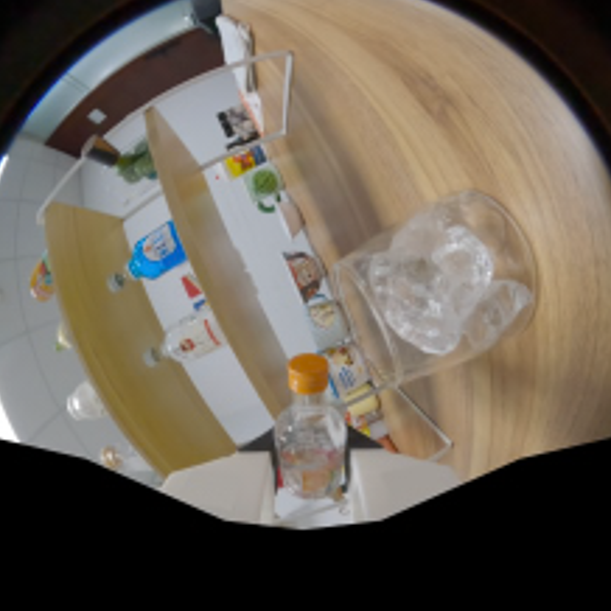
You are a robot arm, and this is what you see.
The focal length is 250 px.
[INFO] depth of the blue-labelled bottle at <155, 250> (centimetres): 16.9
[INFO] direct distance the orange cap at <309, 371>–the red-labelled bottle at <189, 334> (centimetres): 13.7
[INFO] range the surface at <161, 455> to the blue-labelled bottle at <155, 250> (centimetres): 22.8
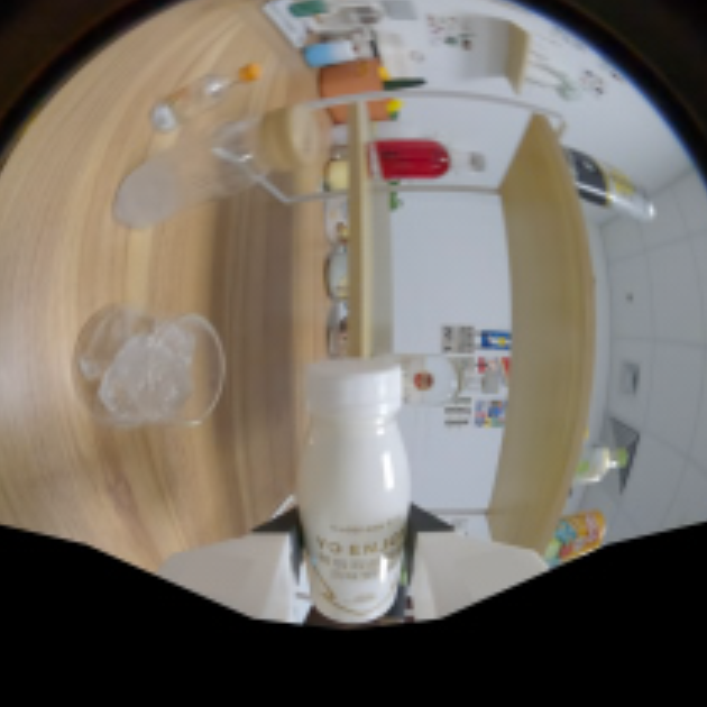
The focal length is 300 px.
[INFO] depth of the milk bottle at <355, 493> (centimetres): 8.9
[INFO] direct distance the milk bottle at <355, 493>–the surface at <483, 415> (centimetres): 209.5
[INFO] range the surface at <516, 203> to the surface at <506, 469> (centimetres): 32.9
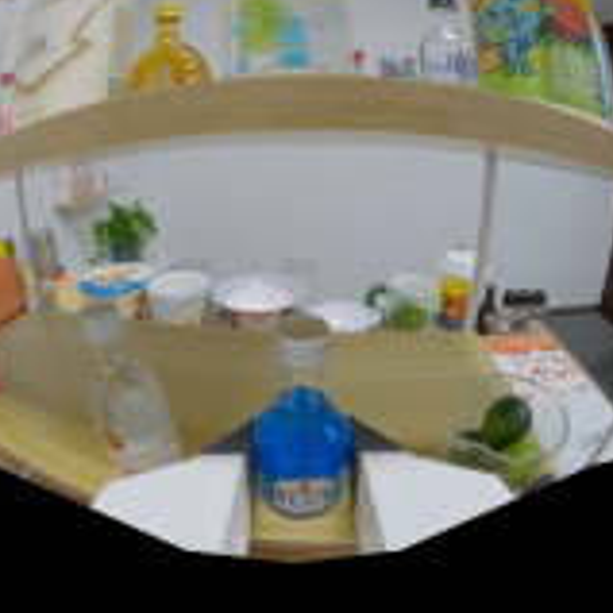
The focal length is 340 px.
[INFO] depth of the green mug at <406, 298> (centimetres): 54.0
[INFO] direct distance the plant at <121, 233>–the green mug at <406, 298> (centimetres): 118.3
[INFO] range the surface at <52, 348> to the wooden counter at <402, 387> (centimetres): 30.5
